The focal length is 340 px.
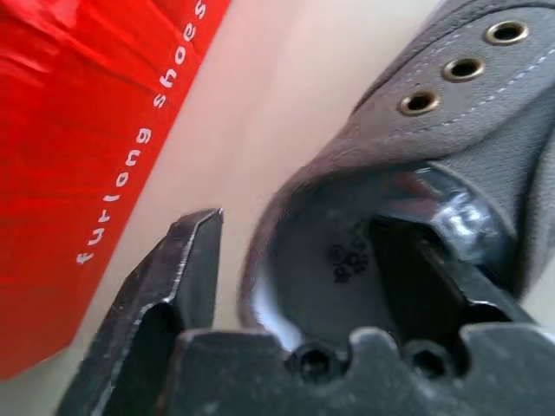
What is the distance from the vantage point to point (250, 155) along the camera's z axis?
127mm

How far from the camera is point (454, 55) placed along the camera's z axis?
0.088 meters

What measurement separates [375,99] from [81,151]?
0.088 metres

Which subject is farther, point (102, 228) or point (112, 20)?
point (102, 228)

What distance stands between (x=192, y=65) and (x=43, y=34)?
0.060 m

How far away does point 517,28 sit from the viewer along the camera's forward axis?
84mm

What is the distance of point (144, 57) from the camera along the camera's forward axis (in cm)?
10.7

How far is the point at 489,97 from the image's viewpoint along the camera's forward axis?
3.11 inches

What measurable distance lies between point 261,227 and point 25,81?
0.238ft

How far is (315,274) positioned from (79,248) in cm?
8.7

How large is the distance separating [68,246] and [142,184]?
0.037 meters

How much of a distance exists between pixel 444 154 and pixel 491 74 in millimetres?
23

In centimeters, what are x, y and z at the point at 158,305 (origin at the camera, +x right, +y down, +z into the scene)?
(-2.1, 1.8, 6.2)

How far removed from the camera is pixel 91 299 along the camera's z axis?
146 mm

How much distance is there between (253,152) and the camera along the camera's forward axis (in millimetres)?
127

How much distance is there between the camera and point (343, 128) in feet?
0.350

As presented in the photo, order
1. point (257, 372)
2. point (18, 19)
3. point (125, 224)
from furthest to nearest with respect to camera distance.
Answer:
point (125, 224) → point (18, 19) → point (257, 372)

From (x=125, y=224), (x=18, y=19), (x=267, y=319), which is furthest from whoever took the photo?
(x=125, y=224)

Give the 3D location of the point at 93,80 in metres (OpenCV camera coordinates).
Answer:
(-0.050, -0.035, 0.095)

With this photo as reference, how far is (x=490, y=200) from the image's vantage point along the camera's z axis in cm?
7.9

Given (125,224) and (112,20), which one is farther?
(125,224)

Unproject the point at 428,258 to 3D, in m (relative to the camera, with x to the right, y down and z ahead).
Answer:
(0.035, 0.012, 0.078)
